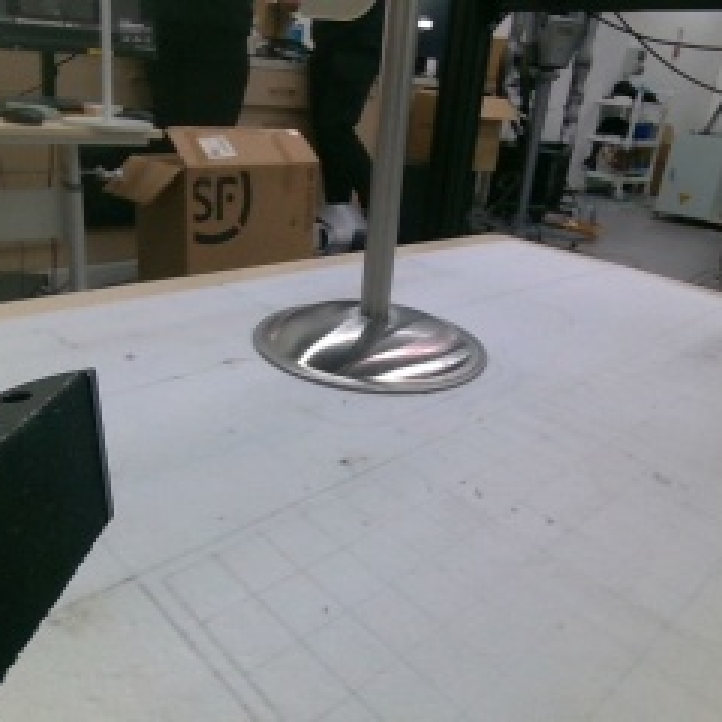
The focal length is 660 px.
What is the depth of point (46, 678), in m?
0.17
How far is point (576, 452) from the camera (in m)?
0.32
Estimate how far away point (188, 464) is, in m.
0.28
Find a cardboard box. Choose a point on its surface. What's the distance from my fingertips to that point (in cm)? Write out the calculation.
Where the fingertips would meet: pixel (410, 404), depth ≈ 11.4 cm
Cardboard box: pixel (224, 197), depth ≈ 193.9 cm
Forward = object depth - fingertip depth = 193.9 - 11.4 = 182.5 cm
Right of the fingertips ≈ -39.9 cm
Down from the fingertips ≈ -49.5 cm
Total distance = √(forward² + right² + down²) = √(182.5² + (-39.9)² + (-49.5)²) = 193.3 cm
